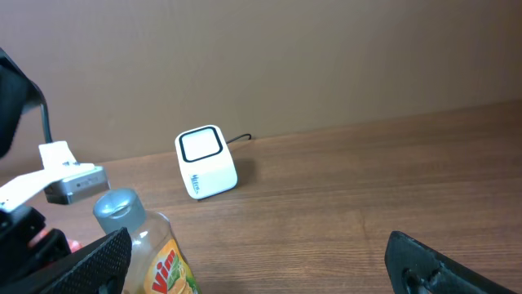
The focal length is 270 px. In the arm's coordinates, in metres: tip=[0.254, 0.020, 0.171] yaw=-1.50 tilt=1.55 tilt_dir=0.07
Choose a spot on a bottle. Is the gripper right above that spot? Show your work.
Bottle: at (158, 273)
Spot straight below the gripper: below the picture
Offset right in the picture ≈ -0.098 m
Offset up in the picture ≈ 0.071 m
Picture right, in the arm's axes = (cos(yaw), sin(yaw)) = (cos(-1.50), sin(-1.50)) = (0.071, -0.997)
Picture up, in the arm's axes = (-sin(yaw), cos(yaw)) = (0.997, 0.071)
Move = offset right × picture right + offset up × picture up = -0.098 × (0.071, -0.997) + 0.071 × (0.997, 0.071) = (0.064, 0.103) m
New position = tip + move = (0.254, 0.020) + (0.064, 0.103) = (0.318, 0.123) m
Distance to move = √(0.064² + 0.103²) = 0.121 m
Lined up (within 0.02 m)? 0.121 ≥ 0.02, so no
